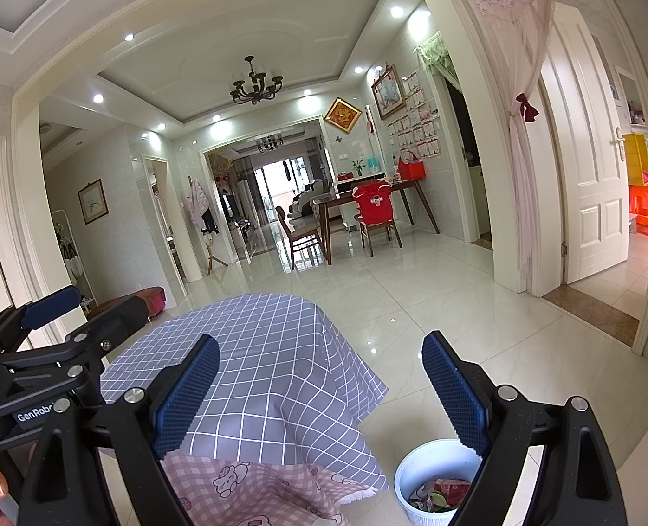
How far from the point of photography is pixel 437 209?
325.5 cm

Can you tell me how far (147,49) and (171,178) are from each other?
8.580ft

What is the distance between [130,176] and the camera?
9.372 ft

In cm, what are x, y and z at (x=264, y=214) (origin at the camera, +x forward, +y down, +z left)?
(529.3, -91.6, 112.6)

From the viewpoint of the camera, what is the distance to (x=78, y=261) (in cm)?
289.6

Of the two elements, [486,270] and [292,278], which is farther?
[292,278]

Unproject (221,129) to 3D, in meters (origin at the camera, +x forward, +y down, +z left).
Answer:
(4.377, -2.318, 1.788)

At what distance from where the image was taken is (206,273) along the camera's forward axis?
183.07 inches

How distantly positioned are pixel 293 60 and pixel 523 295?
3.681 metres

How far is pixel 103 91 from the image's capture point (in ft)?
5.840

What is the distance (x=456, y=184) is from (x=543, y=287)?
1563 mm

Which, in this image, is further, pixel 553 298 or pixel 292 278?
pixel 292 278

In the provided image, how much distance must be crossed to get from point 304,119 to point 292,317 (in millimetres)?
4699

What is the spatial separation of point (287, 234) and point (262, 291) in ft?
2.759

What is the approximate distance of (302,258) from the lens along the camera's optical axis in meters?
4.007

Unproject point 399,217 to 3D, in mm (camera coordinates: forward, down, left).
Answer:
(4296, -698, -1175)

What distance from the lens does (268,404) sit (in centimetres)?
36.8

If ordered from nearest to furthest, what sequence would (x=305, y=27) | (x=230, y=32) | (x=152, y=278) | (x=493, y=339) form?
(x=493, y=339) < (x=230, y=32) < (x=305, y=27) < (x=152, y=278)

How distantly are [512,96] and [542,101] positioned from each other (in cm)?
28.4

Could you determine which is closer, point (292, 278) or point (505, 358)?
point (505, 358)

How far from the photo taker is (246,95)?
2.850 metres

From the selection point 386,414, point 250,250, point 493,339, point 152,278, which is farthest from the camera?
point 250,250

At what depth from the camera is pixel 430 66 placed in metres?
2.198
